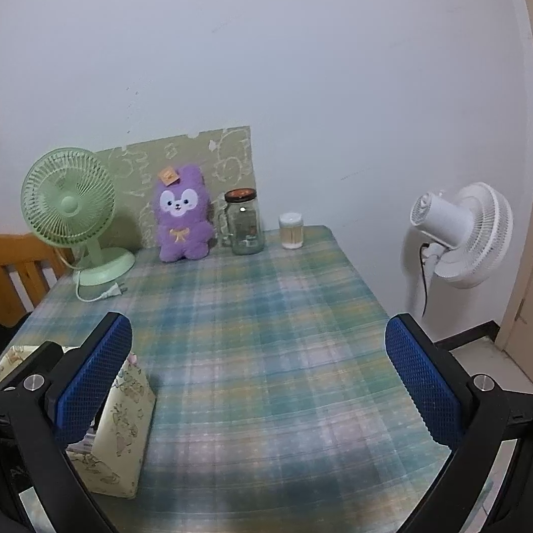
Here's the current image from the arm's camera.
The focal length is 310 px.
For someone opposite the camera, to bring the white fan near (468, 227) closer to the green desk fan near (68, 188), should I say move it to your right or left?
Right
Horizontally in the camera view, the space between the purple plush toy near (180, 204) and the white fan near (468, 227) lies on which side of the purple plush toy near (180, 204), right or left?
Right
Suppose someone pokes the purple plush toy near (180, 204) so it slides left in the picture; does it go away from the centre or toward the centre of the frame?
Away from the centre
